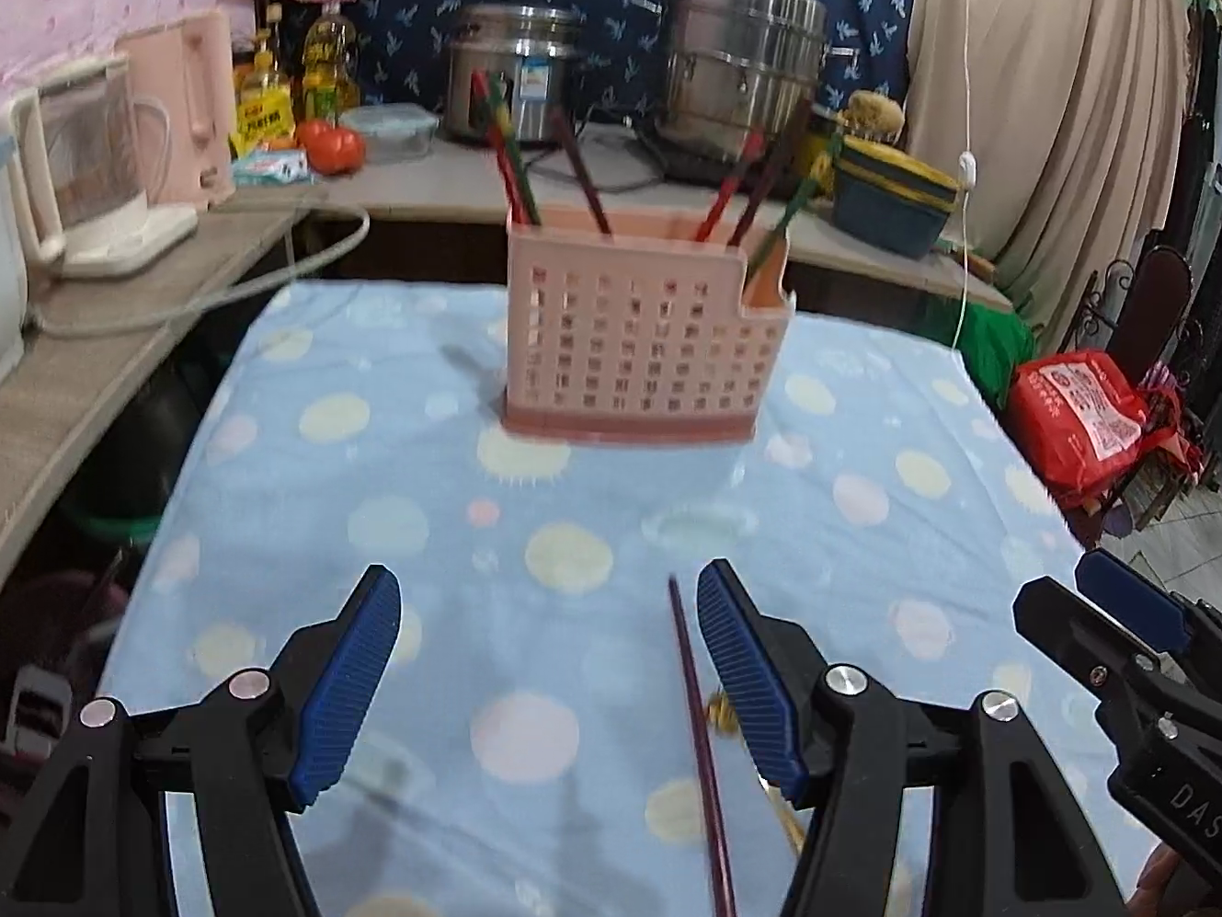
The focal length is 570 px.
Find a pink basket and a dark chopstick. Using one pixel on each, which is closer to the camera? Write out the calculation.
Pink basket: pixel (638, 336), depth ~ 33.5 cm
Dark chopstick: pixel (710, 821), depth ~ 19.4 cm
Comparison: 19.4 < 33.5
Closer to the camera: dark chopstick
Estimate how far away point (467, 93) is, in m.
0.818
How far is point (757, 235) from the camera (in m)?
0.357
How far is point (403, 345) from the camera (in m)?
0.462
